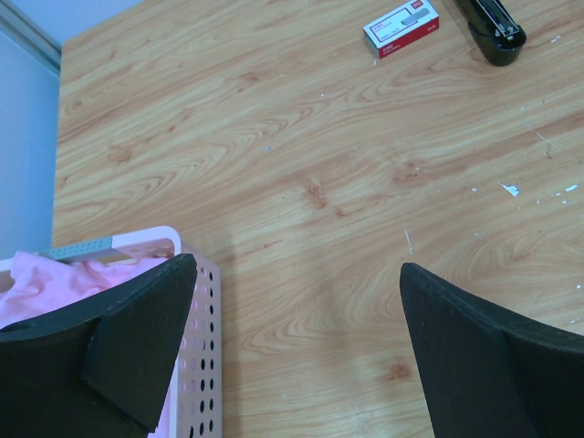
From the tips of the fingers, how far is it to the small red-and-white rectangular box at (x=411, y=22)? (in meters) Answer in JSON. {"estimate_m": 0.332}
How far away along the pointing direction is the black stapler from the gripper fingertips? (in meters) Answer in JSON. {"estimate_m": 0.251}
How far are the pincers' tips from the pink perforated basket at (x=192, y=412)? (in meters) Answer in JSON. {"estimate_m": 0.172}
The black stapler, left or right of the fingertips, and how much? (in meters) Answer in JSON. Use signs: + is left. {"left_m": -0.176}
